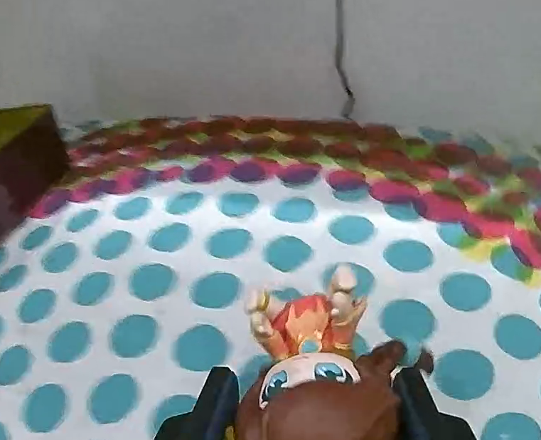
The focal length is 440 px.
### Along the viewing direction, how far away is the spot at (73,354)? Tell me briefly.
That's 179 millimeters.

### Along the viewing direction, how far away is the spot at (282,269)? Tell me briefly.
That's 208 millimeters.

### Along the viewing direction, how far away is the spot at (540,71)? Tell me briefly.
That's 262 millimeters.

